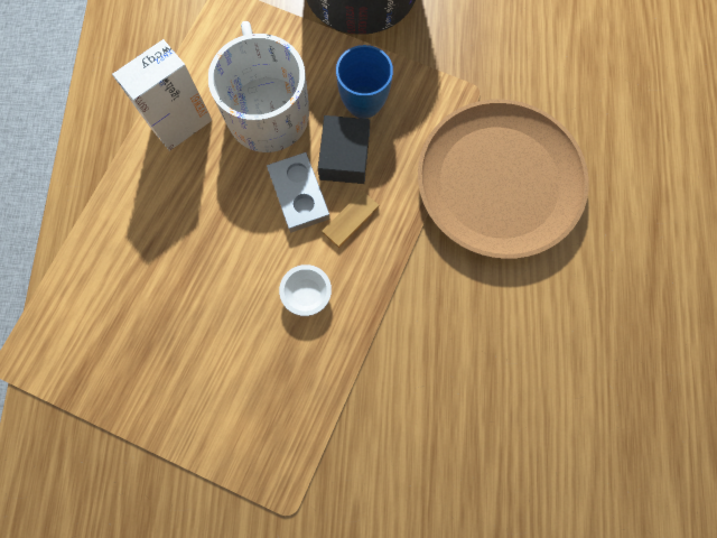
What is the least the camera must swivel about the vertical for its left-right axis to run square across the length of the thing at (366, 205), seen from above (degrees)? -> 43
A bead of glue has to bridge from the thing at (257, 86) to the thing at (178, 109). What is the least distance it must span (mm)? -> 14
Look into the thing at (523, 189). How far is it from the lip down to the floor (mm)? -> 15
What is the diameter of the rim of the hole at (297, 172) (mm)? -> 22
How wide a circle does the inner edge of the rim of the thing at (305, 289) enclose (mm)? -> 42
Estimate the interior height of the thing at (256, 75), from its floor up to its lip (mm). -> 68
